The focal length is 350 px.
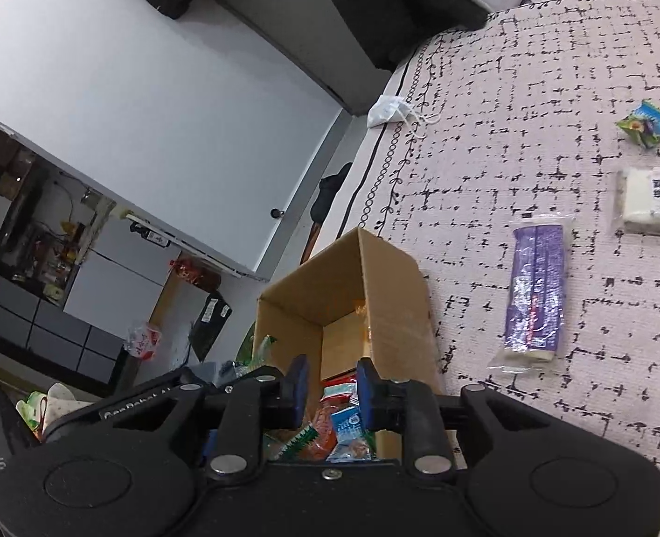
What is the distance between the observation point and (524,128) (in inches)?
11.87

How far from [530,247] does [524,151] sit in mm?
124

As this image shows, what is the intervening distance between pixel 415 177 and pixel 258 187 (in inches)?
41.98

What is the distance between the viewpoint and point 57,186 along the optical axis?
204.7 cm

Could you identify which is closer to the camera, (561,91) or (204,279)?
(561,91)

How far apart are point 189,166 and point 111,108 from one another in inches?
15.31

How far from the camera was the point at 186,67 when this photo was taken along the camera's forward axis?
1.104 m

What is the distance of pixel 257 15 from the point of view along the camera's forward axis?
3.766ft

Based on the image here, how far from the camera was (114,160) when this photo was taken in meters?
1.016

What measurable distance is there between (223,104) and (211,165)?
25.5 cm

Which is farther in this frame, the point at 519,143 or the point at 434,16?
the point at 434,16

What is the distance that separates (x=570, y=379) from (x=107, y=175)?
1315mm

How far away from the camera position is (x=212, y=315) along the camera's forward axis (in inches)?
62.46

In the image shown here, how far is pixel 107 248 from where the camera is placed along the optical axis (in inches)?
78.22

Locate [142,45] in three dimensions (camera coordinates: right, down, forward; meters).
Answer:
(-0.708, -0.847, 0.976)

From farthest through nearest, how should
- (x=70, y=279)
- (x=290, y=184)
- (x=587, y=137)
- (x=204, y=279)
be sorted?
(x=70, y=279), (x=204, y=279), (x=290, y=184), (x=587, y=137)

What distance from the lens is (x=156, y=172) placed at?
1.118 metres

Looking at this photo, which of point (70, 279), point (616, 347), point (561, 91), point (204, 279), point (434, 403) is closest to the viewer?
point (434, 403)

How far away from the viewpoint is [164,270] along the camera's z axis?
226.2 centimetres

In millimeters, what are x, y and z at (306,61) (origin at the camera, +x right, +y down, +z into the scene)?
(-103, -913, 1346)

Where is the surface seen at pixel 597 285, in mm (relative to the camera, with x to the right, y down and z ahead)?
(194, 10, 198)

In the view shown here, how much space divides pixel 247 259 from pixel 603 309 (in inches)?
51.62

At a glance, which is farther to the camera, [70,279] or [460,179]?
[70,279]
